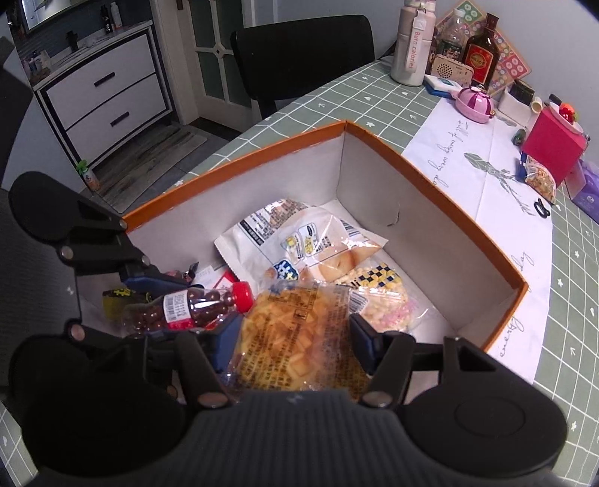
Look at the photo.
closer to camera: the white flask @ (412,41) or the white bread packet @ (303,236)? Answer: white bread packet
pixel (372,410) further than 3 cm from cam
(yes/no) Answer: yes
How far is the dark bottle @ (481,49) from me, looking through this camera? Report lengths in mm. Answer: 462
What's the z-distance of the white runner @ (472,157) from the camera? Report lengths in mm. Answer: 399
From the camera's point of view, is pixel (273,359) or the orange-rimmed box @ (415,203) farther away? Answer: orange-rimmed box @ (415,203)
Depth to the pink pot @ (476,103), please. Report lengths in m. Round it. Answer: 0.44
